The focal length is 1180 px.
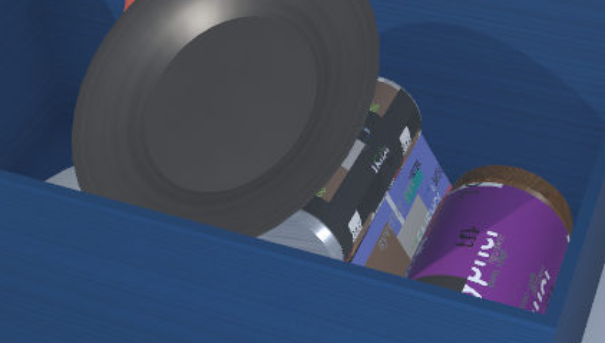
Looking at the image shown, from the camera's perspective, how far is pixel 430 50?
713 mm

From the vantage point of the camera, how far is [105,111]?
59.1 centimetres

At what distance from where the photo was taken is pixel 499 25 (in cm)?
68.5

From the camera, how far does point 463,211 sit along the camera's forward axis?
61.0 cm

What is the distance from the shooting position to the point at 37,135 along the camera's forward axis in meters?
0.836

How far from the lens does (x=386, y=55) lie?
2.384ft

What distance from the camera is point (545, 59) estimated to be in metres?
0.688

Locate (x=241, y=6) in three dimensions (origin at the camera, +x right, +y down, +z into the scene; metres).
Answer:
(-0.030, -0.081, 0.587)

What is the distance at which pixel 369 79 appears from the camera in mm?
523

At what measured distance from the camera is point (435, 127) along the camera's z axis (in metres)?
0.746
